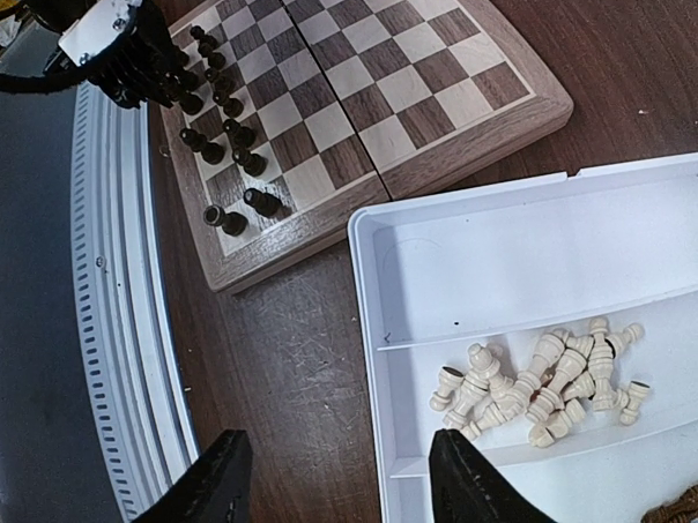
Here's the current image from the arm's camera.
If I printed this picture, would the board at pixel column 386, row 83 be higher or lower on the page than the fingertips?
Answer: Higher.
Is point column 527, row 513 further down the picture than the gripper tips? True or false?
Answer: True.
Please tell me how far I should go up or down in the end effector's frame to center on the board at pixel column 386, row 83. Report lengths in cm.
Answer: up: 8.6
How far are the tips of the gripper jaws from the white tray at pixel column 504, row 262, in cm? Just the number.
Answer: 18.3
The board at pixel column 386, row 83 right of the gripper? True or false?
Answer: True.
